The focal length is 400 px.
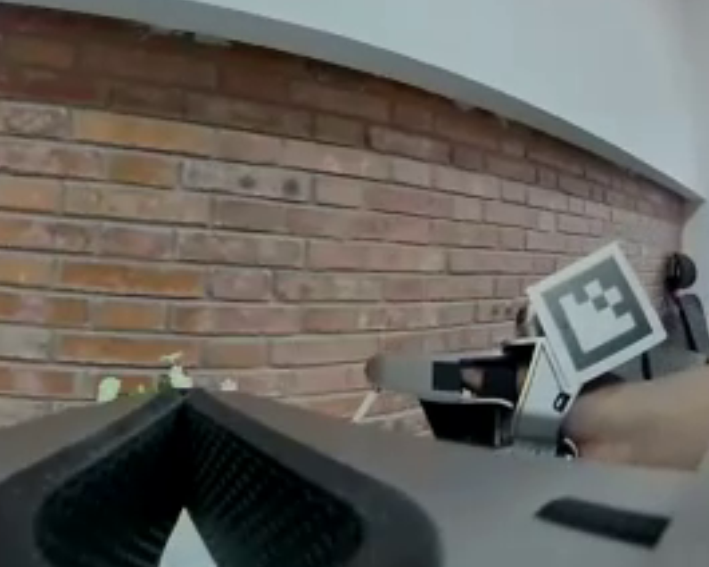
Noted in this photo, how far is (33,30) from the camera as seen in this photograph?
0.38 metres

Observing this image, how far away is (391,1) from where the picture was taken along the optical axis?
1.985 ft

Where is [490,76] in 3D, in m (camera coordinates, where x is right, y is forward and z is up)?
(0.289, 0.770, 0.380)

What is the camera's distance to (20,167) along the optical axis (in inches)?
16.37

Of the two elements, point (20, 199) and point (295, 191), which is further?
point (295, 191)

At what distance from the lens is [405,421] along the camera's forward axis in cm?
93.9

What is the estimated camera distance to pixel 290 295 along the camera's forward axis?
71.8 centimetres

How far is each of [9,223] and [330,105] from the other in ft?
1.94

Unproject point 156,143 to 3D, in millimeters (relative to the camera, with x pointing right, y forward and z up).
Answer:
(-289, 535, 212)

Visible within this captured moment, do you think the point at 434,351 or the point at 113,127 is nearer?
the point at 113,127

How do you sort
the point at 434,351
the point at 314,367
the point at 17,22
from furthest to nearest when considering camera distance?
1. the point at 434,351
2. the point at 314,367
3. the point at 17,22

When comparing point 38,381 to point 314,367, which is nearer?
point 38,381

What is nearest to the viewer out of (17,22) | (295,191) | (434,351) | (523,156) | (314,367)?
(17,22)

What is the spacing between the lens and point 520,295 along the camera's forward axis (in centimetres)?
113.8

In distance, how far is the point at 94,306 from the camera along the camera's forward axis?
520 millimetres

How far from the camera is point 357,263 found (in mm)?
795

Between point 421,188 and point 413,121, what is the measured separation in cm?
13.8

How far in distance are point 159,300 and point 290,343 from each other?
251 mm

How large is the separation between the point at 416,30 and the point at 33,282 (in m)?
0.75

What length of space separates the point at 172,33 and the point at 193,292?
43.2 centimetres

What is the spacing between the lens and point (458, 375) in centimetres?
28.8

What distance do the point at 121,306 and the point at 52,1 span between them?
0.47m

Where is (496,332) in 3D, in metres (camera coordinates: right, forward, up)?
(0.353, 1.092, -0.125)
